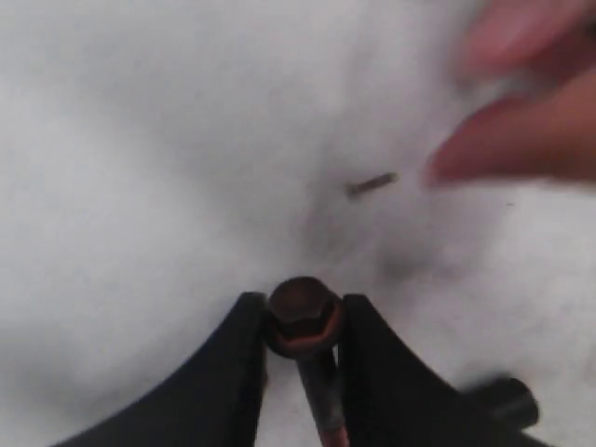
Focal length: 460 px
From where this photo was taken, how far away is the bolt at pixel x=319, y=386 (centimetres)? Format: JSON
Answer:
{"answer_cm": 10.6}
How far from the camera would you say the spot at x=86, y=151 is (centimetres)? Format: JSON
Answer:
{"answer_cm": 11.6}
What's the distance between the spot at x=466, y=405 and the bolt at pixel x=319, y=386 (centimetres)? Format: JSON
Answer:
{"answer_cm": 4.3}
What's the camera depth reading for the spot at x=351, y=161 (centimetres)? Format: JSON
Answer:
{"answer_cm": 13.7}
